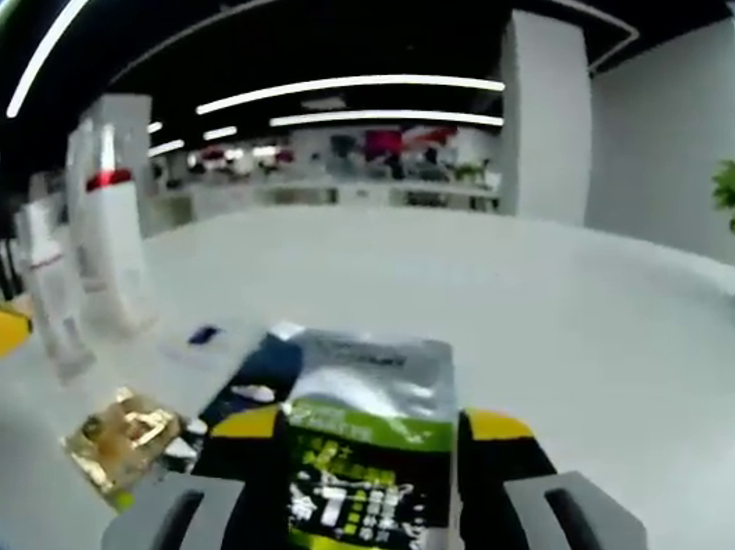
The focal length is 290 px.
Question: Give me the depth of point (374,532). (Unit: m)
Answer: Roughly 0.071 m

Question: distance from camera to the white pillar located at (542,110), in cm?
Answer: Roughly 185.5 cm

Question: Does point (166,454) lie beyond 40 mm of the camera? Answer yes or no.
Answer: Yes

